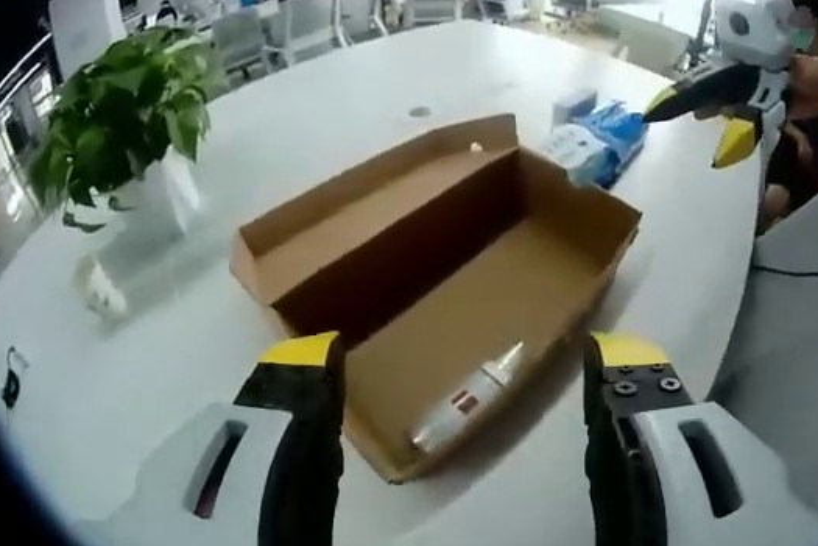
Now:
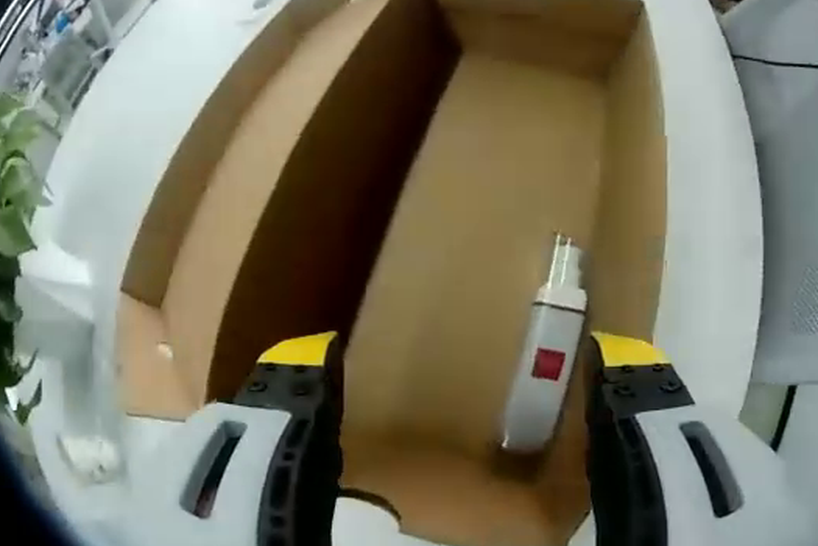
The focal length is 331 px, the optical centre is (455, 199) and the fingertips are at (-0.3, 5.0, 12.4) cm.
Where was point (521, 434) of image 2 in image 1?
[427, 435]
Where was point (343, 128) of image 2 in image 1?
[426, 228]
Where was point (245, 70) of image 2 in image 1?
[387, 162]
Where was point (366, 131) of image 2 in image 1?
[438, 237]
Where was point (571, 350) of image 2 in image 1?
[483, 401]
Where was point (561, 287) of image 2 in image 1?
[500, 367]
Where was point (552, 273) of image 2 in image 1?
[499, 357]
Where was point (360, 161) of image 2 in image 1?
[426, 251]
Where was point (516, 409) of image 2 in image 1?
[436, 420]
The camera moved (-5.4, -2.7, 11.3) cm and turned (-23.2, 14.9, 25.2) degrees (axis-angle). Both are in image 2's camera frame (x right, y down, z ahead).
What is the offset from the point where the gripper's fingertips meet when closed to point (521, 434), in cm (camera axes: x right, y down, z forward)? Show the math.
Match in image 1: (427, 435)
Lens distortion: noticeable, but triangulation still works here
Corrected for the turn = (427, 435) rotated by (23.2, -14.9, -25.2) degrees = (414, 285)
Parallax in y = 285 − 434 = -149 px
Pixels from centre = 285 − 199 = 86 px
Depth = (focal length × move down − pixels from centre × move ahead) / parallax = (331 × (-2.7) − 86 × 11.3) / (-149) = (-893.7 − 971.8) / (-149) = -1865.5 / (-149) = 12.5 cm
Right of the camera ≈ 3.1 cm
Down from the camera ≈ 11.1 cm
From the fingertips = (right, down, depth) − fingertips = (3.1, 11.1, 12.5) − (-0.3, 5.0, 12.4) = (3.4, 6.1, 0.1) cm
Is that point where the fingertips would close? no
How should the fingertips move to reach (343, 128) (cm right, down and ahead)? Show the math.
Match in image 1: (426, 228)
Lens distortion: too large to triangulate
Depth by eye ≈ 15.6 cm
Right of the camera ≈ -5.6 cm
Down from the camera ≈ -3.5 cm
From the fingertips = (right, down, depth) − fingertips = (-5.6, -3.5, 15.6) − (-0.3, 5.0, 12.4) = (-5.3, -8.5, 3.2) cm
Is that point where the fingertips would close? no
